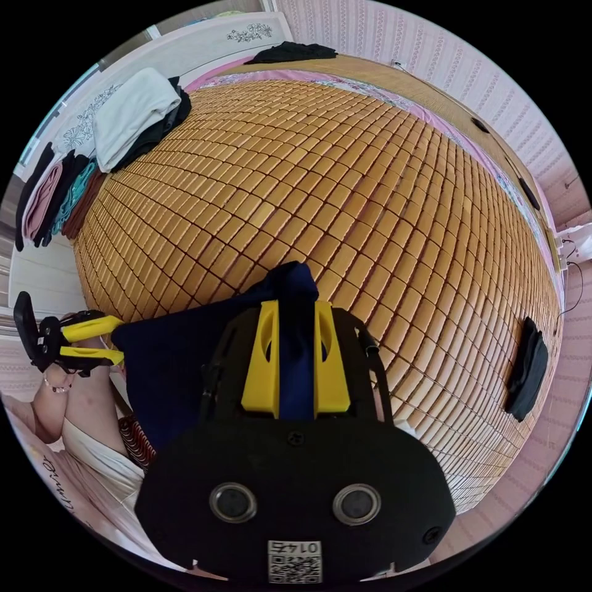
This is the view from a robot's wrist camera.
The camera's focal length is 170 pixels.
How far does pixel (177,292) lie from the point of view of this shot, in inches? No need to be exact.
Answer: Its depth is about 7 in.
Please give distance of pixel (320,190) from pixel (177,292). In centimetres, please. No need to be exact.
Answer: Straight line: 23 cm.
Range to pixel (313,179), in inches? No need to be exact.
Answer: Depth: 8 in.
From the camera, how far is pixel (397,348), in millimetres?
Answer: Looks like 168 mm.
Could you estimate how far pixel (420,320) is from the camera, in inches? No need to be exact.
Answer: About 7 in.
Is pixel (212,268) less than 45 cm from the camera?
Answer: yes
